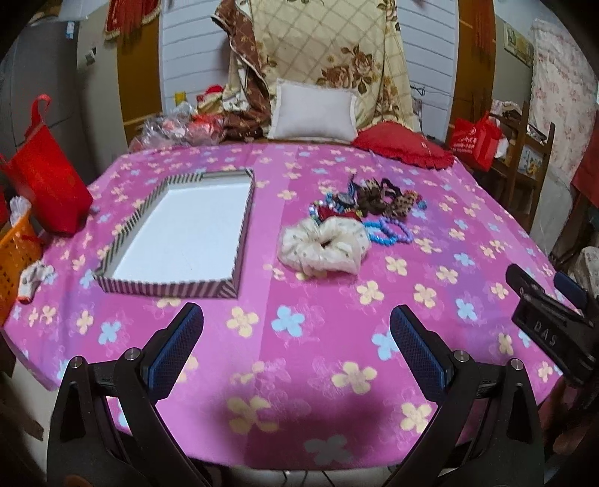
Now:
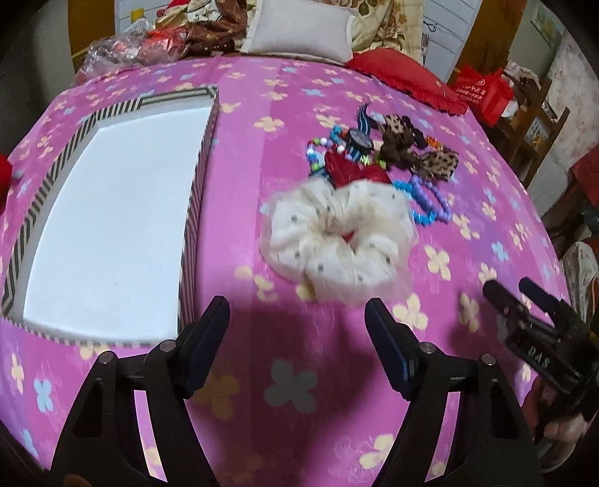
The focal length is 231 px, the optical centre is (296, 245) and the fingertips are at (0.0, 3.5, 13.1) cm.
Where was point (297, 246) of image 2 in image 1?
[295, 249]
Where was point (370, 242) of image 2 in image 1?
[335, 245]
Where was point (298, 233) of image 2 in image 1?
[296, 243]
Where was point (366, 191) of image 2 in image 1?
[335, 222]
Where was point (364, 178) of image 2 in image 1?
[334, 216]
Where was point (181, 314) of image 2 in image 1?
[232, 280]
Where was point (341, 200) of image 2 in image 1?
[320, 227]
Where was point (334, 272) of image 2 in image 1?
[311, 255]
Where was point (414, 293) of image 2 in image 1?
[373, 280]
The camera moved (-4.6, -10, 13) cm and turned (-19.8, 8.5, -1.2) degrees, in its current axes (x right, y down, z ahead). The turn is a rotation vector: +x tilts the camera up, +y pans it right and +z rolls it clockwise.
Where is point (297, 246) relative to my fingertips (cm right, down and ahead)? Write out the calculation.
Same point in image 1: (295, 249)
Lens distortion: small
Corrected for the turn = (295, 249) rotated by (19.8, -8.5, 1.2) degrees = (260, 165)
Shift in y = 165 − 246 = -81 px
Pixels from centre = 165 − 245 = -80 px
Depth = (focal length × move down − pixels from centre × move ahead) / shift = (231 × (-10) − (-80) × 13) / (-81) = (-2310 − (-1040)) / (-81) = -1270 / (-81) = 15.7 cm
Right of the camera = (x − centre x) × depth / focal length = (297 − 296) × 15.7 / 231 = 0.1 cm
Down from the camera = (y − centre y) × depth / focal length = (246 − 245) × 15.7 / 231 = 0.1 cm
Offset = (right, down, depth) − fingertips = (0.1, 0.1, 15.7) − (0.0, 3.5, 13.1) = (0.1, -3.4, 2.6) cm
Would the fingertips close on that exact spot? no
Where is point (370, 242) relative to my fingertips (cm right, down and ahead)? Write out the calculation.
Same point in image 1: (335, 245)
Lens distortion: small
Corrected for the turn = (335, 245) rotated by (19.8, -8.5, 1.2) degrees = (302, 163)
Shift in y = 163 − 242 = -79 px
Pixels from centre = 163 − 245 = -82 px
Depth = (focal length × move down − pixels from centre × move ahead) / shift = (231 × (-10) − (-82) × 13) / (-79) = (-2310 − (-1066)) / (-79) = -1244 / (-79) = 15.7 cm
Right of the camera ≈ 5.2 cm
Down from the camera ≈ -0.2 cm
Offset = (right, down, depth) − fingertips = (5.2, -0.2, 15.7) − (0.0, 3.5, 13.1) = (5.2, -3.7, 2.6) cm
Would the fingertips close on that exact spot? no
